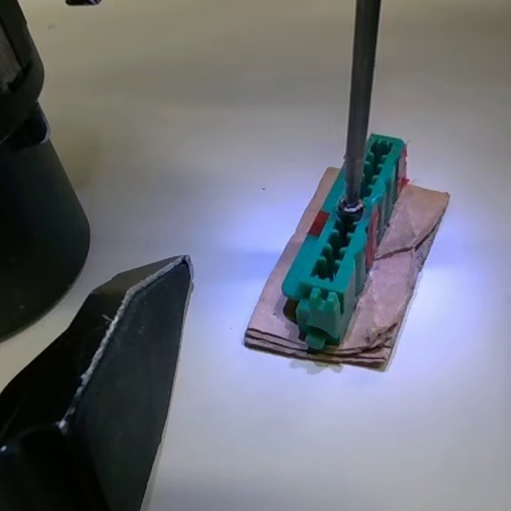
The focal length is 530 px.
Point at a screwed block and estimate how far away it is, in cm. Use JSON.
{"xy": [330, 268], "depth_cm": 9.4}
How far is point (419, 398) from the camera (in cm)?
8.8
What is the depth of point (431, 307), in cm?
10.2
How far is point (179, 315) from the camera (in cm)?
9.5
